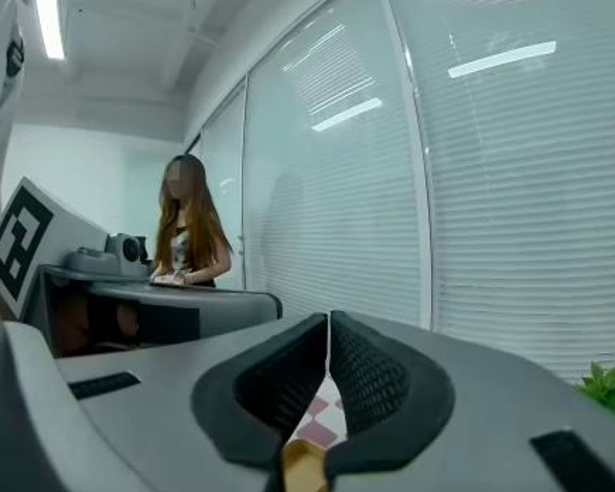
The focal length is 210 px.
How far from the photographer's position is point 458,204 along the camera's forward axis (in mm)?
467

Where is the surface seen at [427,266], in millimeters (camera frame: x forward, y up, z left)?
(525, -64, -318)

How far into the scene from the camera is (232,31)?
1.512 meters

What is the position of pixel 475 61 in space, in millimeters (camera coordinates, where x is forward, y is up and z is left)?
(340, 492, -459)

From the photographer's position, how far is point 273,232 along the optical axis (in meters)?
1.085

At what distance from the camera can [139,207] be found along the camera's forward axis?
243.3cm

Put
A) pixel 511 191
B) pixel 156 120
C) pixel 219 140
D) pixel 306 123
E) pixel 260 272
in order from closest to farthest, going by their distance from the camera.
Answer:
1. pixel 511 191
2. pixel 306 123
3. pixel 260 272
4. pixel 219 140
5. pixel 156 120

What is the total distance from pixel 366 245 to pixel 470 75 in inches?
24.09

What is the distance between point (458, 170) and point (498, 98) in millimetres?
226

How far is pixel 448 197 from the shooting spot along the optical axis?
0.484 m

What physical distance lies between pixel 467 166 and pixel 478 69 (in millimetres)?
287

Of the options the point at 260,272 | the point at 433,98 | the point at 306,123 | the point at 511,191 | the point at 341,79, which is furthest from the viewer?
the point at 260,272

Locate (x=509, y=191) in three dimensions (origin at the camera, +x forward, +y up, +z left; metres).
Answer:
(0.367, 0.110, -0.480)

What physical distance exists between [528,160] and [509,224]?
0.531 ft

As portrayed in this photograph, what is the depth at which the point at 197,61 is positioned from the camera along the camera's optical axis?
2.068 meters

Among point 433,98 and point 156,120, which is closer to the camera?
point 433,98

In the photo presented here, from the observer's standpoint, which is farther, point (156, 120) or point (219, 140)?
point (156, 120)

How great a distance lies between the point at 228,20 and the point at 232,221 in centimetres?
233.4

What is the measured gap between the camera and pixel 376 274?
677 millimetres

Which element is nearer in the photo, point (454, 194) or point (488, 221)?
point (488, 221)

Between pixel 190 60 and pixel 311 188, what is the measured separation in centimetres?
293.3

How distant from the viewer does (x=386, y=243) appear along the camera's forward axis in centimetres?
64.1

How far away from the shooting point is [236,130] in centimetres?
139.2
